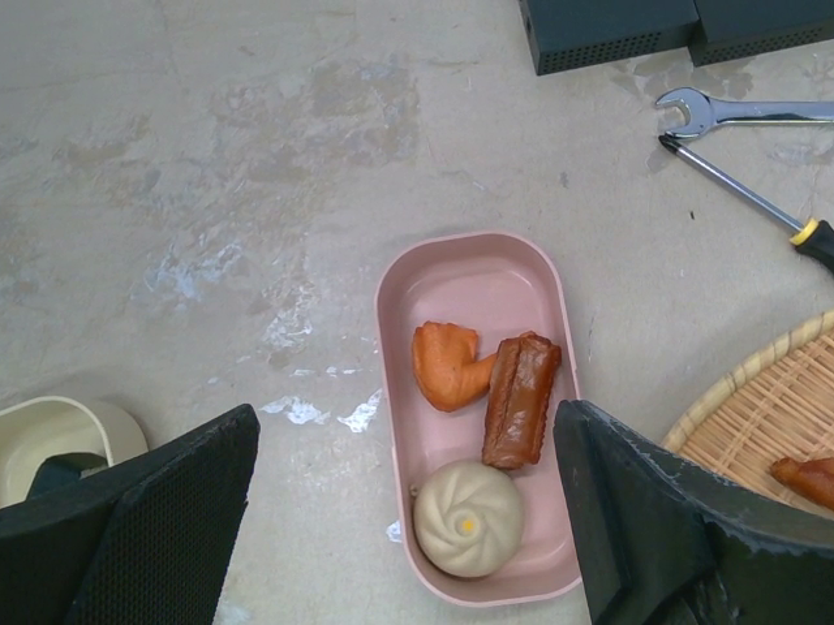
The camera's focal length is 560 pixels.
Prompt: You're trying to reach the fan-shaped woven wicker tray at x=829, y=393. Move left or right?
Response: right

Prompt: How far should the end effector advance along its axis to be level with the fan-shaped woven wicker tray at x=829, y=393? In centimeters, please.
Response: 8.5cm

